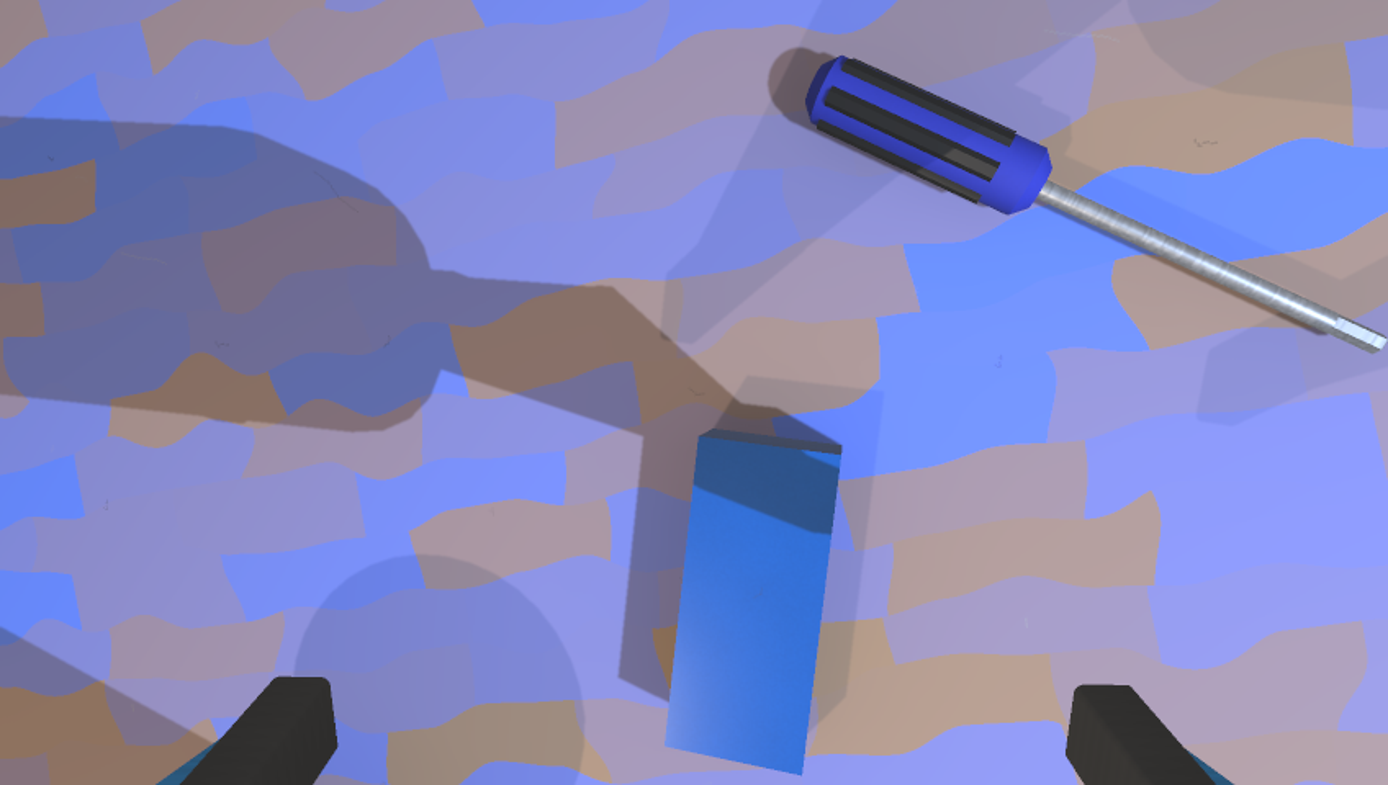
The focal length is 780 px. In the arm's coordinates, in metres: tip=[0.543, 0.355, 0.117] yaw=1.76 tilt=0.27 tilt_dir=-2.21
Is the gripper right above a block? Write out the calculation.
Block: pixel (752, 597)
Where the gripper would land: (751, 594)
Error right in the picture ≈ 0.000 m
Error up in the picture ≈ -0.001 m
Picture right, in the arm's axes = (cos(yaw), sin(yaw)) = (cos(1.76), sin(1.76)) = (-0.188, 0.982)
Picture up, in the arm's axes = (-sin(yaw), cos(yaw)) = (-0.982, -0.188)
Move = error right × picture right + error up × picture up = 0.000 × (-0.188, 0.982) + (-0.001) × (-0.982, -0.188) = (0.001, 0.000) m
Goal = tip + move = (0.543, 0.355) + (0.001, 0.000) = (0.544, 0.355) m
Distance to move = √(0.001² + 0.000²) = 0.001 m
Lined up (within 0.02 m)? 0.001 < 0.02, so yes
